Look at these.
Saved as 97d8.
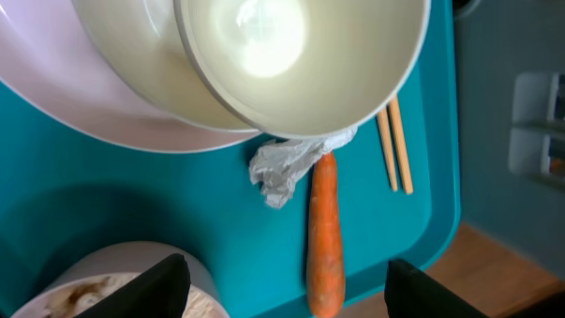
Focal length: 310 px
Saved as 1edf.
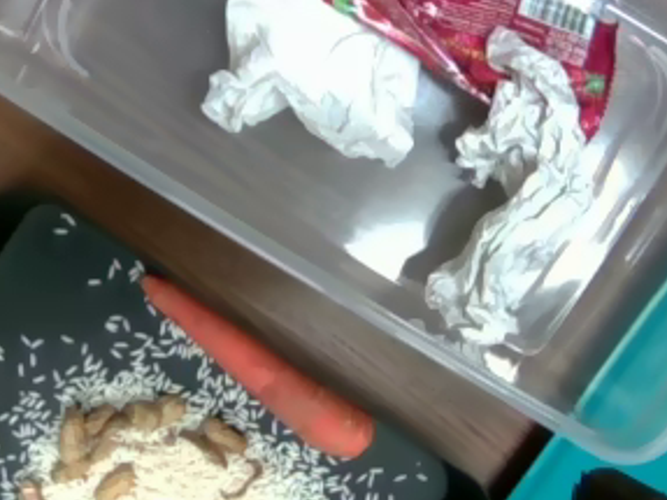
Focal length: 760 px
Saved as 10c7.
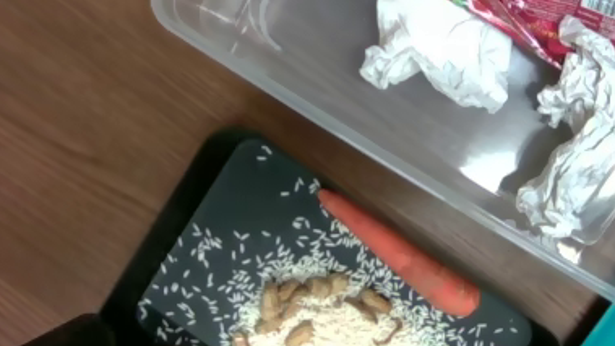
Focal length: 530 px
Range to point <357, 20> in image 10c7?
14.0 inches

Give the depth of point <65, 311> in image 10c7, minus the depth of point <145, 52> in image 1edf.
2.6 inches

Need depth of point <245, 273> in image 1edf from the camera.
14.5 inches

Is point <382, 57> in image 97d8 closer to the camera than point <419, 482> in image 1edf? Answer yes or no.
Yes

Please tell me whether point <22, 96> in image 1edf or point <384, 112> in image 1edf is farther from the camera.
Point <384, 112> in image 1edf

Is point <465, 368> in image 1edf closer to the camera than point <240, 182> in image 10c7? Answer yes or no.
Yes

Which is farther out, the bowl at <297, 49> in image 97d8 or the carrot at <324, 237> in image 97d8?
The carrot

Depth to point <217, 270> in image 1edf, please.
14.4 inches

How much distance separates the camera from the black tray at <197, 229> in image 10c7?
15.4 inches

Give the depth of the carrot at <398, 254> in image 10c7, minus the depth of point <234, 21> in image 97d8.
7.1 inches

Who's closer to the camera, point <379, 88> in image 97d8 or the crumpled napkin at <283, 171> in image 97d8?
Point <379, 88> in image 97d8

